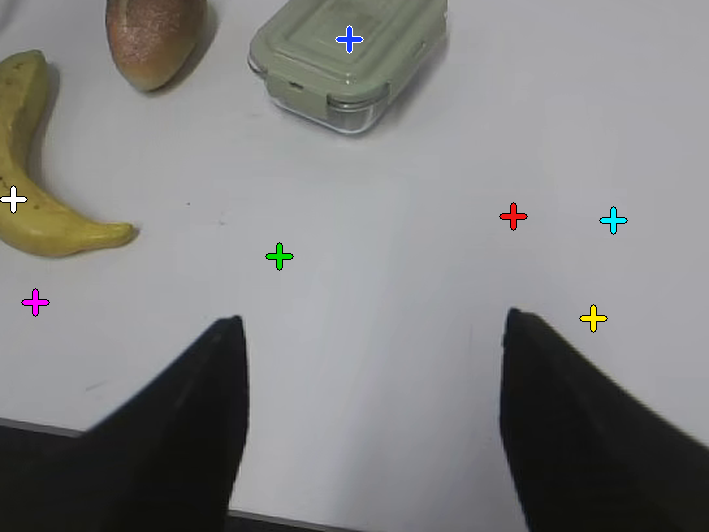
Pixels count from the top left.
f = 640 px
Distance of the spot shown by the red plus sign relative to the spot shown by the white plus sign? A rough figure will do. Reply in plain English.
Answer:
The spot shown by the white plus sign and the spot shown by the red plus sign are 306 mm apart.
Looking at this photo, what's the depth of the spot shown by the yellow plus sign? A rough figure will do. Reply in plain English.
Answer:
From the look of it, the spot shown by the yellow plus sign is 374 mm from the camera.
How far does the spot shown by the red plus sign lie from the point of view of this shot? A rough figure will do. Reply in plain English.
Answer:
From the lens, the spot shown by the red plus sign is about 414 mm away.
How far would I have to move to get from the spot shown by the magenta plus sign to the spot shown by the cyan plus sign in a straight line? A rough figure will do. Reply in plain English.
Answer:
The distance from the spot shown by the magenta plus sign to the spot shown by the cyan plus sign is 360 mm.
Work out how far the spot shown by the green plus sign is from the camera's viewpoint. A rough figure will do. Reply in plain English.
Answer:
The photo places the spot shown by the green plus sign at a depth of 402 mm.
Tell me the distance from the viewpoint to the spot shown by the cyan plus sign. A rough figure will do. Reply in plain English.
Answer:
The range from the camera to the spot shown by the cyan plus sign is 409 mm.
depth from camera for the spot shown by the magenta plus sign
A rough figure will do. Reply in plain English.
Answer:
The depth at the spot shown by the magenta plus sign is 388 mm.
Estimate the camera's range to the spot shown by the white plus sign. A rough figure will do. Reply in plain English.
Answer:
Relative to the camera, the spot shown by the white plus sign sits at a depth of 386 mm.
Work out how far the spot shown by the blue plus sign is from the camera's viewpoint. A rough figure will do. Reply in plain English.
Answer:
The camera sees the spot shown by the blue plus sign at a depth of 423 mm.
